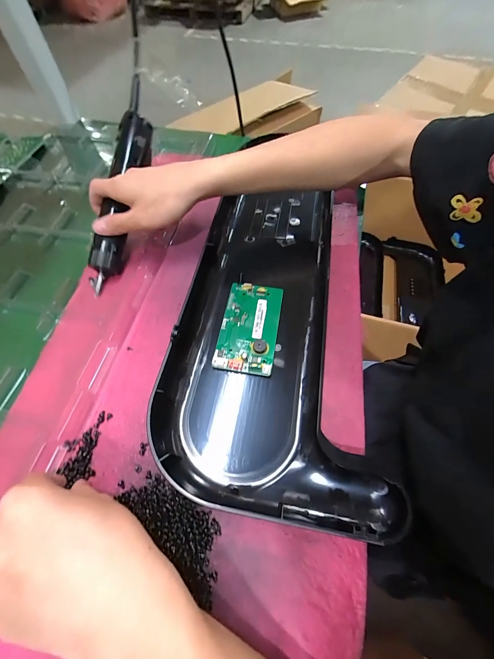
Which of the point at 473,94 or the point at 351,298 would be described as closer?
the point at 351,298

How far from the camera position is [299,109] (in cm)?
108.3

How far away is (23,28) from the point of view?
442 mm

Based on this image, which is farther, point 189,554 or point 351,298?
point 351,298

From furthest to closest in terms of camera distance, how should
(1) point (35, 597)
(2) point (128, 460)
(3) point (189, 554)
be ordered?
(2) point (128, 460), (3) point (189, 554), (1) point (35, 597)

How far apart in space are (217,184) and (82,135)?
1.322 ft

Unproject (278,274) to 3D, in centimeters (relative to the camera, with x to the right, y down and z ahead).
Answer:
(5.1, -8.9, 47.2)

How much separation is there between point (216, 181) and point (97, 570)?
0.317m

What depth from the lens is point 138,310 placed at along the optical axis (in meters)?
0.333

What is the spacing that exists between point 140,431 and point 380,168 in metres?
0.368

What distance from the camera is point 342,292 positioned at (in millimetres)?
341

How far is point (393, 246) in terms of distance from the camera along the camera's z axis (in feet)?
3.438

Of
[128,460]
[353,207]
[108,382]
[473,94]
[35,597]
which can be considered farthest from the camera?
[473,94]

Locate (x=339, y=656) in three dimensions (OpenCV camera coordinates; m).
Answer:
(0.064, 0.225, 0.198)

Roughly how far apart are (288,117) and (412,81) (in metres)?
0.475

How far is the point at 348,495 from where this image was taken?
9.10 inches

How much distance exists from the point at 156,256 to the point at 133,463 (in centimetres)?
24.8

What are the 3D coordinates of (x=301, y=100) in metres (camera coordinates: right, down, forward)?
(0.199, -0.840, 1.062)

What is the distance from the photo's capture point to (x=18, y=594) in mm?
143

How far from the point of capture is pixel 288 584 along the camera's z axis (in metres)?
0.213

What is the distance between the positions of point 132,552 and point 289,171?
347 mm

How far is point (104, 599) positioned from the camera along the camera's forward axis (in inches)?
5.41

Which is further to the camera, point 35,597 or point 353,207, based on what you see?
point 353,207
